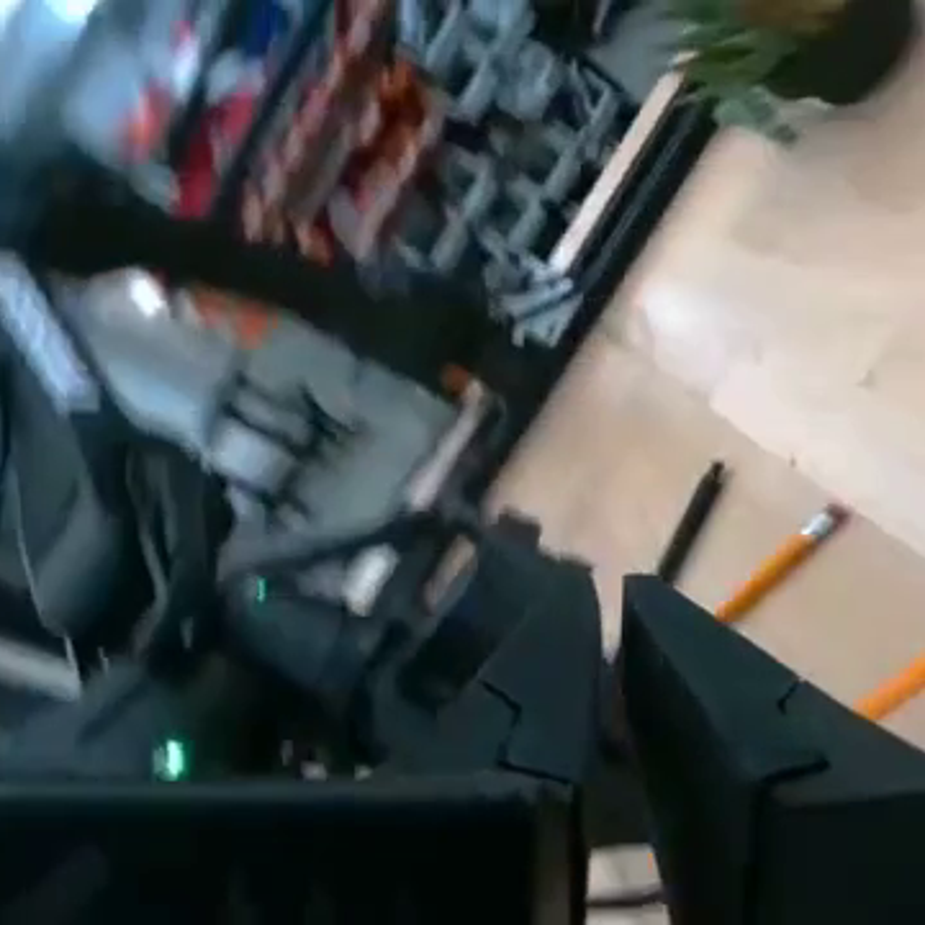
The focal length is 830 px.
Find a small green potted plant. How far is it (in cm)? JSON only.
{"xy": [766, 50], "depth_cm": 44.4}
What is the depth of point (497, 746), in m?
0.062
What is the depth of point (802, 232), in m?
0.467
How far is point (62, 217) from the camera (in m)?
0.435
